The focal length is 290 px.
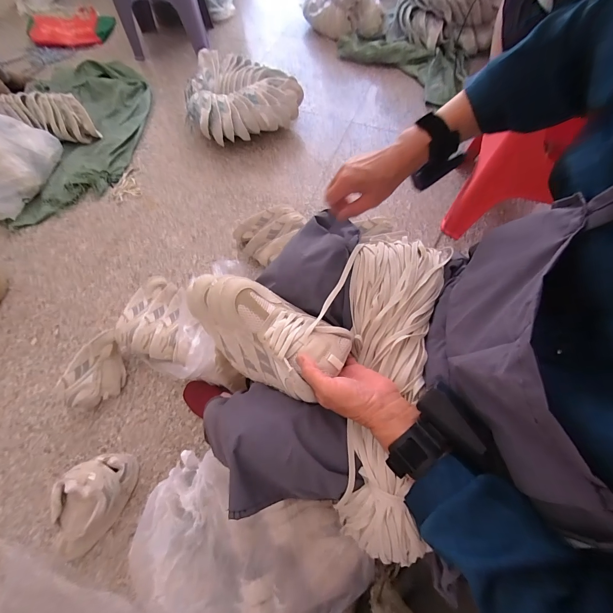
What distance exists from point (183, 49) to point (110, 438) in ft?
6.50

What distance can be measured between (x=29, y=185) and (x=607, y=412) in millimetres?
1608

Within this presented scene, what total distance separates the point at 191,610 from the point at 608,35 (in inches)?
34.44

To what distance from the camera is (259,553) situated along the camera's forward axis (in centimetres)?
51.0

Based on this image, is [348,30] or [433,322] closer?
[433,322]

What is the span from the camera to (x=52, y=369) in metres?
0.86

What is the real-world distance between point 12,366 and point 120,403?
1.187ft

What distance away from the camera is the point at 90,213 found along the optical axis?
1094 mm

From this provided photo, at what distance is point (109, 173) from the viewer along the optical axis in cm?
116.0

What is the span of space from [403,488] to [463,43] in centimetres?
194.0

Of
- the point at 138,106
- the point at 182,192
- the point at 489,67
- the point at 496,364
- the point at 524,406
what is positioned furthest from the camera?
the point at 138,106

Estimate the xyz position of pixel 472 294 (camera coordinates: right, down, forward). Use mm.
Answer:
(174, -13, 304)

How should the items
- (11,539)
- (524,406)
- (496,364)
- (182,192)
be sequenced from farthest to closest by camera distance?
(182,192) > (11,539) > (496,364) > (524,406)

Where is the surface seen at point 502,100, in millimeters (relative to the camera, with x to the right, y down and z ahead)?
(224, -236, 332)

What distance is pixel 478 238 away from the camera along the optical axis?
1027mm

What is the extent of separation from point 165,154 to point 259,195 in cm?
50.4

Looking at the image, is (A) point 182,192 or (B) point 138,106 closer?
(A) point 182,192

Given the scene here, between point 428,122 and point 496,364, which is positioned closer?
point 496,364

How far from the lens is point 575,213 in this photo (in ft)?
0.69

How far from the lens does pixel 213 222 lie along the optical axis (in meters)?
1.07

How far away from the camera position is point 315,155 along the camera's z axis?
1.20m

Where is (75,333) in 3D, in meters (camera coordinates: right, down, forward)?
(-0.707, 0.084, 0.890)

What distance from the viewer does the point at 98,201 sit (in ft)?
3.68
